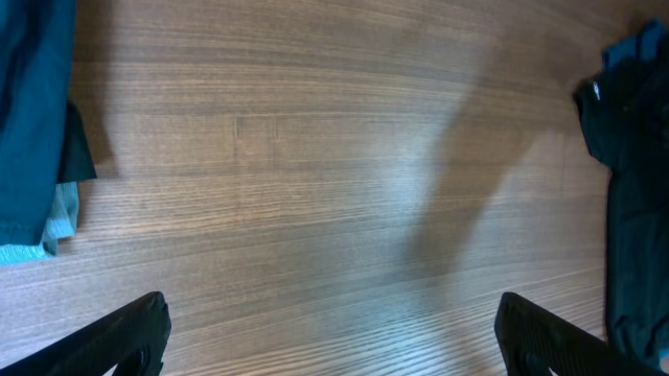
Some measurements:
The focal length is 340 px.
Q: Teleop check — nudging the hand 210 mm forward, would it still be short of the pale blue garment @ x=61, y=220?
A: No.
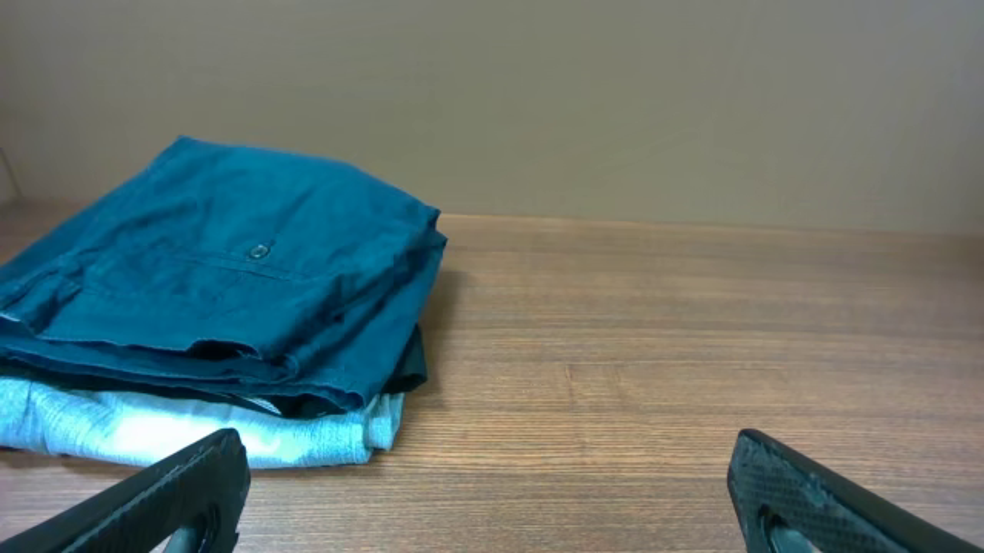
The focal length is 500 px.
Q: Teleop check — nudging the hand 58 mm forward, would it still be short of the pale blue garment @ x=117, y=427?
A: Yes.
